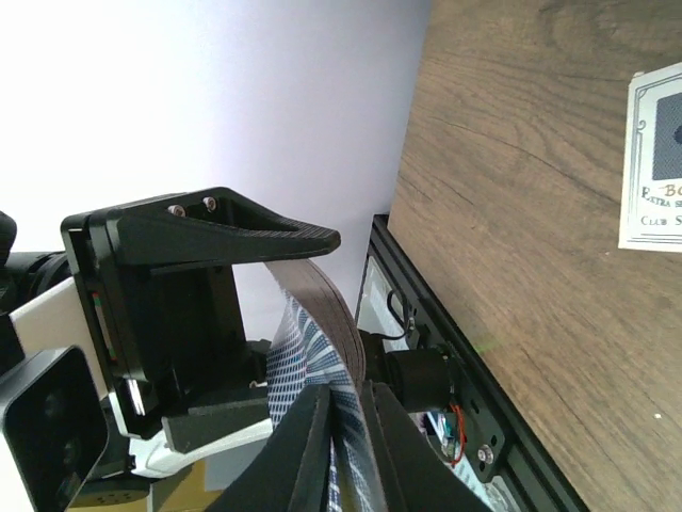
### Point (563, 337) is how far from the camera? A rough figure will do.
29 centimeters.

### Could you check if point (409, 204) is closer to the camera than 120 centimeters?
Yes.

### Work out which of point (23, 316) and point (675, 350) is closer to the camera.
Point (23, 316).

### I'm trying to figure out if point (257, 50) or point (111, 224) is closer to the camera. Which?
Point (111, 224).

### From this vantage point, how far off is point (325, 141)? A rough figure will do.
59 centimeters.

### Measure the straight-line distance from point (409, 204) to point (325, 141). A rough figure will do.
16 centimeters.

